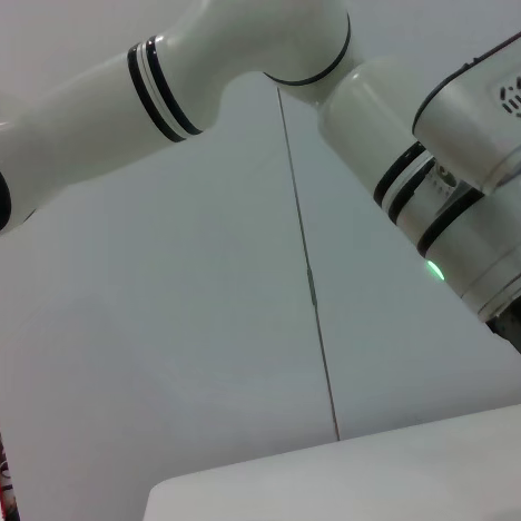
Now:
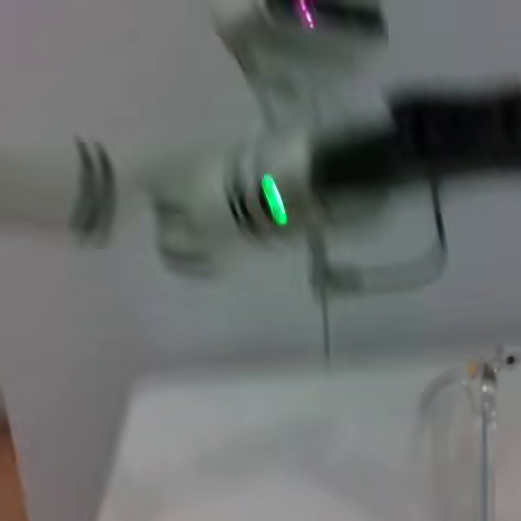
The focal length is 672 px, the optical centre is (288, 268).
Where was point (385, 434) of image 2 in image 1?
[414, 505]
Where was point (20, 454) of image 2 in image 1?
out of view
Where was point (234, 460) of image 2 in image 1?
out of view
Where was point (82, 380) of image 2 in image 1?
[107, 518]
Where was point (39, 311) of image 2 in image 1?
[64, 447]
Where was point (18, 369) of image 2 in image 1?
[43, 513]
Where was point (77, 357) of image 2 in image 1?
[101, 494]
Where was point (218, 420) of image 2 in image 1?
[247, 516]
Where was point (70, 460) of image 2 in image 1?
out of view
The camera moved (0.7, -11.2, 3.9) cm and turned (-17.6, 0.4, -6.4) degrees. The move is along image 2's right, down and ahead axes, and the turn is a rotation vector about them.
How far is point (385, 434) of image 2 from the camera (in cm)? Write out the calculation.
Match in image 1: (414, 505)
Lens distortion: small
Corrected for the turn = (414, 505) rotated by (17.6, -0.4, 6.4) degrees = (387, 301)
Disparity in y = 301 - 434 = -133 px
Pixels from centre = 301 - 268 = 33 px
Depth = (focal length * move down - pixels from centre * move ahead) / disparity = (672 * (-11.2) - 33 * 3.9) / (-133) = (-7526.4 - 128.7) / (-133) = -7655.1 / (-133) = 57.6 cm
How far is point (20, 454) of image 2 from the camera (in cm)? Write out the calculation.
Match in image 1: out of view, so can't triangulate
Depth ≈ 79.5 cm
